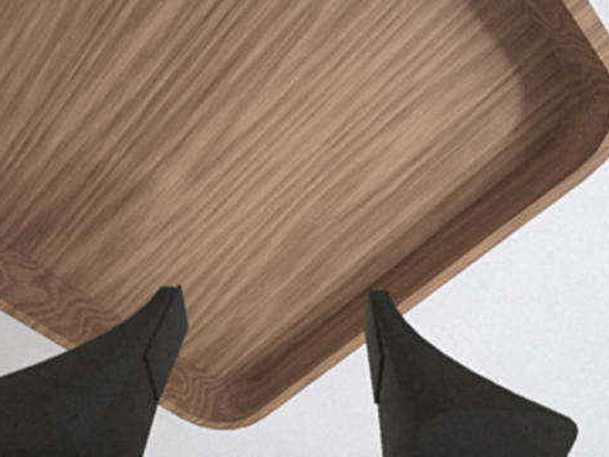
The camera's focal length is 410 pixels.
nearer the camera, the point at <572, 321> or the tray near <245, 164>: The tray near <245, 164>
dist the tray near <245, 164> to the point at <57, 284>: 0.141 m
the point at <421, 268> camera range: 0.224 m
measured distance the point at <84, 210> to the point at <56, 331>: 0.070 m
